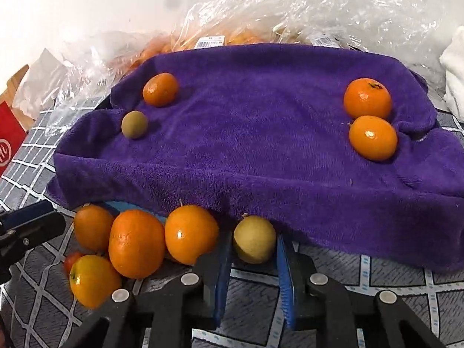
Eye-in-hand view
how wide the pale yellow fruit at <254, 239> is?
2.2 cm

Which is farther out, the pale yellow fruit at <254, 239> or the small brownish-green fruit at <134, 125>?
the small brownish-green fruit

Compute the norm of the vector from the small brownish-green fruit at <134, 125> to the pale yellow fruit at <254, 239>.
15.8 cm

